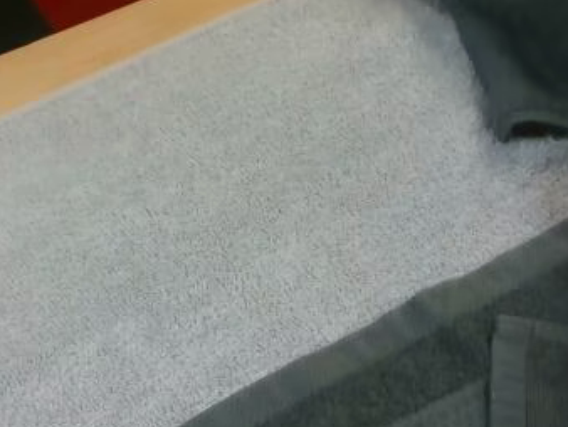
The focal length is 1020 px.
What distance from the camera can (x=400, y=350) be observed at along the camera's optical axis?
40.1cm

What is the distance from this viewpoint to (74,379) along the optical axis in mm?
422

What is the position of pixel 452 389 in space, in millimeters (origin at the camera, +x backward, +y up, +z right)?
(-393, -68, 65)

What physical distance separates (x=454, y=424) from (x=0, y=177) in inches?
10.00

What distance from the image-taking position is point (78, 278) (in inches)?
18.03

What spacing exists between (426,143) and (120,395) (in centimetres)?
18.7

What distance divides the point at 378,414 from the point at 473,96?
0.192 metres

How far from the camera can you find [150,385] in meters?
0.420

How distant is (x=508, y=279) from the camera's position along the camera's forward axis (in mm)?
427

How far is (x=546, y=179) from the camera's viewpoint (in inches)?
18.84

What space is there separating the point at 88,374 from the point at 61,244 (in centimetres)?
7.4

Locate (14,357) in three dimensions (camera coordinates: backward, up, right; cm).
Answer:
(-42.8, -6.1, -11.4)

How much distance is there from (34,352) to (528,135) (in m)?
0.251

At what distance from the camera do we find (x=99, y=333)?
0.438 metres

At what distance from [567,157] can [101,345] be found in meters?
0.234

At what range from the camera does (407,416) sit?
38.3 centimetres

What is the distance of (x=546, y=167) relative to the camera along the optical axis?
484 millimetres

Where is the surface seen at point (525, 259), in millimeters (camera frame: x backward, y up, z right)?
(-433, -20, 102)
